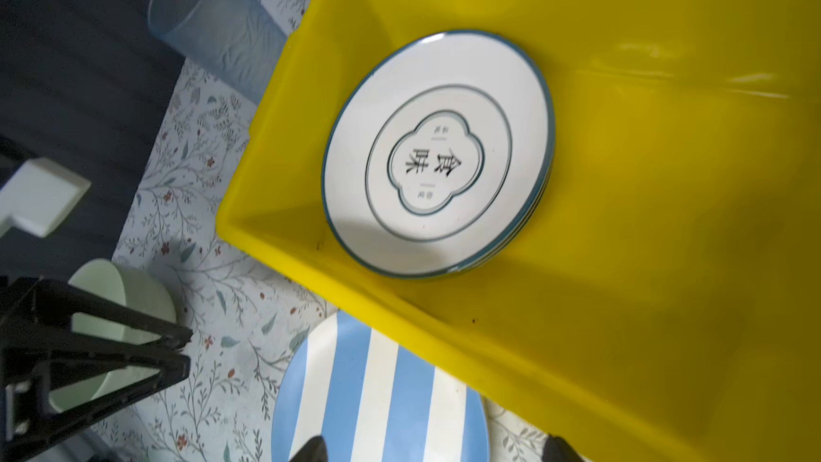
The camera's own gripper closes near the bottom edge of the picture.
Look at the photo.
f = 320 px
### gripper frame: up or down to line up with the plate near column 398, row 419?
It's down in the gripper's frame.

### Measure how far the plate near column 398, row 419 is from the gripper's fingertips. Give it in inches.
I'd put it at 6.8 inches.

